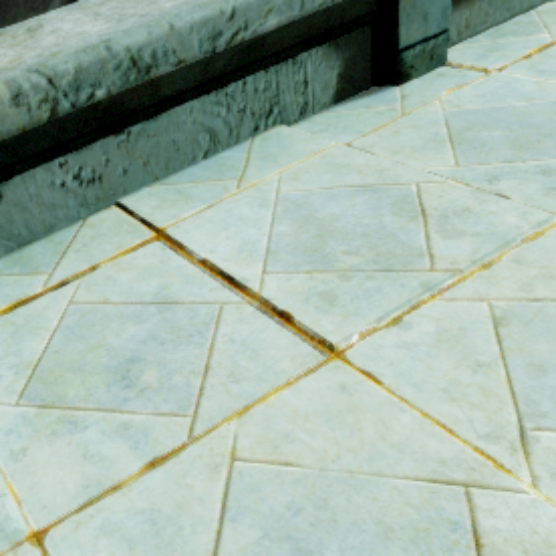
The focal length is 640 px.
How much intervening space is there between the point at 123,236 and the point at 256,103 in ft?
2.75

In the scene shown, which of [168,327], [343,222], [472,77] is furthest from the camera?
[472,77]

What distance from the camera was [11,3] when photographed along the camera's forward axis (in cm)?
619

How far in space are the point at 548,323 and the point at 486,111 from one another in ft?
4.06

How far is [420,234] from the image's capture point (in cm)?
200

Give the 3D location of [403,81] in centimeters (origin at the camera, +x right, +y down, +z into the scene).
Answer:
(49, -82, 303)

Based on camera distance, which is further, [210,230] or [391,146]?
[391,146]

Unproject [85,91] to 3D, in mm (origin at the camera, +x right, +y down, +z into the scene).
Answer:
(-634, -601, 2064)

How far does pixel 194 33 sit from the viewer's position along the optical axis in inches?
88.6

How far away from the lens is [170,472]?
1.35 metres

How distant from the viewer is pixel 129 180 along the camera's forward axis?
242cm

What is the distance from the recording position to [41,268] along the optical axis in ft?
6.85

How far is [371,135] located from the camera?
103 inches

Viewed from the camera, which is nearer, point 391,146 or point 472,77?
point 391,146

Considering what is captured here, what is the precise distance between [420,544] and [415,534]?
2 cm

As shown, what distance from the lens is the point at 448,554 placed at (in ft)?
3.86

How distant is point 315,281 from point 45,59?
1124 mm

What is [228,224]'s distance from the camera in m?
2.17

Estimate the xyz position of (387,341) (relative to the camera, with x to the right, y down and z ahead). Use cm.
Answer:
(25, 16, 165)

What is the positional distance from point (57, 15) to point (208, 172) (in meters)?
0.90

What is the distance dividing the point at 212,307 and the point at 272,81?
121 cm

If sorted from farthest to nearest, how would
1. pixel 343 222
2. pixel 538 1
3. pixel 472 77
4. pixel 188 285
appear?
pixel 538 1 → pixel 472 77 → pixel 343 222 → pixel 188 285

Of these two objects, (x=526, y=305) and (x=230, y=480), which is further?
(x=526, y=305)
